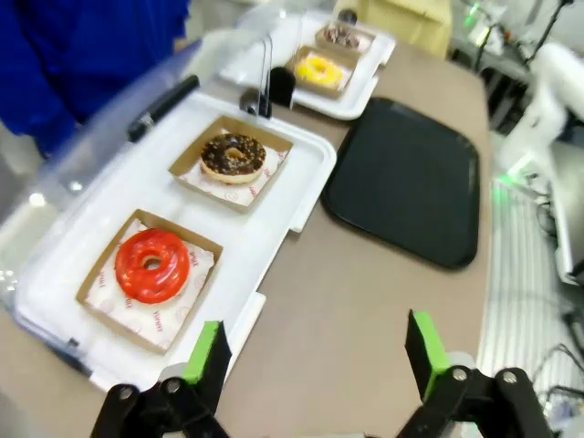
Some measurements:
Rotate the picture 90 degrees anticlockwise: which edge, top or bottom, is the red donut @ <144, 283> now closer to? bottom
If columns are counted from the image's right edge, is the red donut @ <144, 283>'s column number minus the yellow donut @ <317, 70>'s positive or negative? positive
